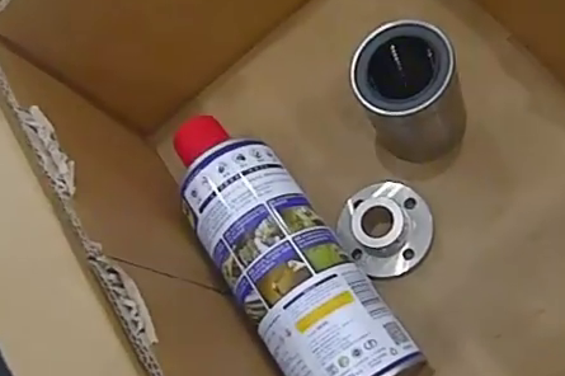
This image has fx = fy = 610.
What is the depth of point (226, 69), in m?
0.415
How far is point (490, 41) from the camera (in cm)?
36.0
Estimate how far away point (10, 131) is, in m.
0.262
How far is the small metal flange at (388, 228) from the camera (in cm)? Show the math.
True size ≈ 5.4 cm
Edges: (361, 192), (418, 267)
Apparent size = √((418 - 361)² + (267 - 192)²) = 94 px
Distance from the camera = focal length · true size / apparent size = 610 · 5.4 / 94 = 35.0 cm
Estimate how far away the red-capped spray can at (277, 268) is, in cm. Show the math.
True size ≈ 6.3 cm
Edges: (234, 300), (332, 230)
Apparent size = √((332 - 234)² + (300 - 230)²) = 120 px
Distance from the camera = focal length · true size / apparent size = 610 · 6.3 / 120 = 32.0 cm
